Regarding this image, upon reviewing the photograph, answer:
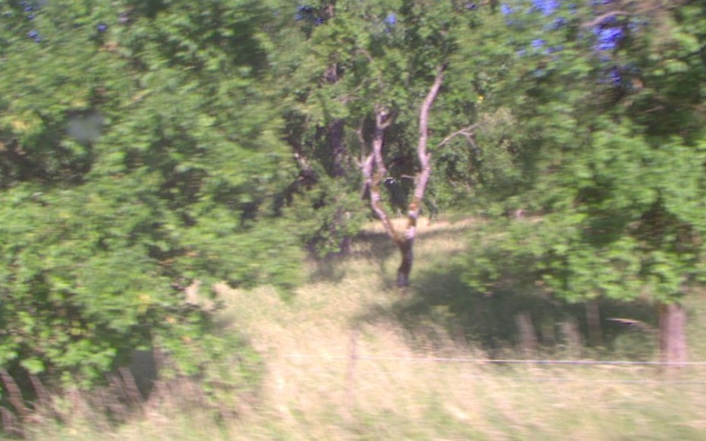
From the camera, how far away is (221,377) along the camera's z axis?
21.3ft

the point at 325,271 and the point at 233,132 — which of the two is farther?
the point at 325,271

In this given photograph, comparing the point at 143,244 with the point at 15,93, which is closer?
the point at 15,93

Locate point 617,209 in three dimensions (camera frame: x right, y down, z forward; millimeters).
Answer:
(2878, -105, 9147)

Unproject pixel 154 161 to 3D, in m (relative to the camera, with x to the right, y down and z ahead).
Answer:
(-1.80, -0.50, 7.14)

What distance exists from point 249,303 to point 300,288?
14010mm

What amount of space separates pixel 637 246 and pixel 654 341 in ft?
10.4

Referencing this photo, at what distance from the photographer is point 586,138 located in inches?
425

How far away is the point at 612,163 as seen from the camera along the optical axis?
9.93 m

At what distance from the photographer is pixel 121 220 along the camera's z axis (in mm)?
6434

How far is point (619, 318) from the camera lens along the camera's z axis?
47.9 feet

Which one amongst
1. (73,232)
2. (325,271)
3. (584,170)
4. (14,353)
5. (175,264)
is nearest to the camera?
(73,232)

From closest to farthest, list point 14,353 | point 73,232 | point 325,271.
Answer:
1. point 73,232
2. point 14,353
3. point 325,271

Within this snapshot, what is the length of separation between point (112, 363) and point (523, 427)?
3.44m

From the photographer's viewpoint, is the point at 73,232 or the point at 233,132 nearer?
the point at 73,232

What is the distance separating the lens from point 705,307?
14579mm

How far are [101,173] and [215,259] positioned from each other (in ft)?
4.44

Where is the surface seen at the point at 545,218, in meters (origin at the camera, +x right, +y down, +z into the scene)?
(2.34, 0.00, 10.13)

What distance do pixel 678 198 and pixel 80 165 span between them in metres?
6.53

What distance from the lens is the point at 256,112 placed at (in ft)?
22.9

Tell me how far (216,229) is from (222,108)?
46.7 inches

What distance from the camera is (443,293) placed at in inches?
729

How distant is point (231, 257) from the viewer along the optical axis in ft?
21.6
